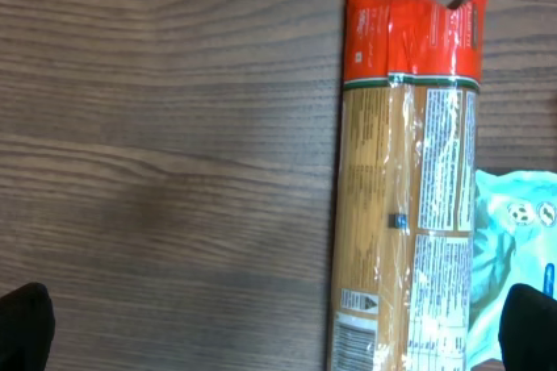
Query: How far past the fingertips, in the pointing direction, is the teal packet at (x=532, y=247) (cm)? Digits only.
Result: 12.3
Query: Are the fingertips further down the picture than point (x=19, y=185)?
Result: yes
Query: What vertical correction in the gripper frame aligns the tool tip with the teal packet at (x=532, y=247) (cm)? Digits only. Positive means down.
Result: 7.9
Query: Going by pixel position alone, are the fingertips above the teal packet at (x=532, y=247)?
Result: no
